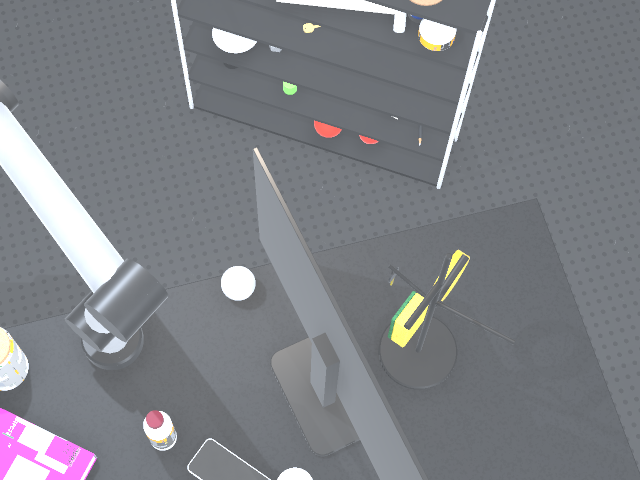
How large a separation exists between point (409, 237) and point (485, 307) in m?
0.205

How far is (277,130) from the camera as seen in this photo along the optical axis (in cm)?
326.7

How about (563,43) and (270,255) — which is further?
(563,43)

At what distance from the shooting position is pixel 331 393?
208.5cm

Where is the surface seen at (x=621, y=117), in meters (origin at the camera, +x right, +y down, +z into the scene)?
(0.866, -0.352, 3.317)

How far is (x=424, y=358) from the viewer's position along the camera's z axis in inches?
86.25

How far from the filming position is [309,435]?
2.134 metres

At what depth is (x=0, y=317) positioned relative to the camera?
3053 millimetres

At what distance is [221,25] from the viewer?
9.357 ft

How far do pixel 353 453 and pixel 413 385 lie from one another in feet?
0.559

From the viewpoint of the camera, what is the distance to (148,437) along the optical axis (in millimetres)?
2060

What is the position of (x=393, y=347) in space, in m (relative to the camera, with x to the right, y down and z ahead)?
(0.140, 0.205, 2.198)

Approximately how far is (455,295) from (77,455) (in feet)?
2.546

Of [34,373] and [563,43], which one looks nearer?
[34,373]

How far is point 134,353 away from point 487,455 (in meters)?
0.685

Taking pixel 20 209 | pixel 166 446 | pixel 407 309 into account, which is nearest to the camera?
pixel 407 309

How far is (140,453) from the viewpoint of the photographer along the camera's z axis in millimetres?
2126
